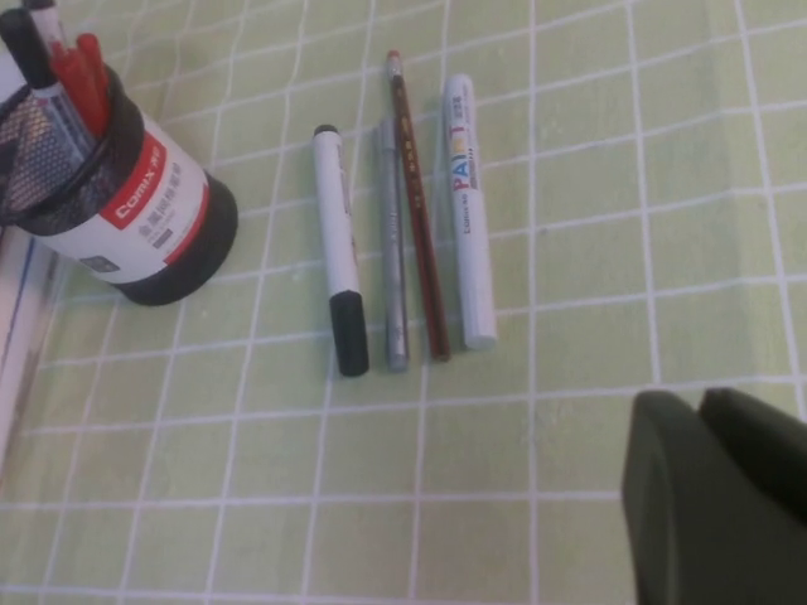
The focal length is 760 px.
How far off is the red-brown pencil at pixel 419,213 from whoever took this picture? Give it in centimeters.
Seen from the camera, the red-brown pencil at pixel 419,213 lies at a depth of 37.1 centimetres.
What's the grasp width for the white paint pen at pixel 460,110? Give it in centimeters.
The white paint pen at pixel 460,110 is roughly 1.4 centimetres across.
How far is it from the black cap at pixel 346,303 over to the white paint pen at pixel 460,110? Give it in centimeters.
The distance separating the black cap at pixel 346,303 and the white paint pen at pixel 460,110 is roughly 11.2 centimetres.
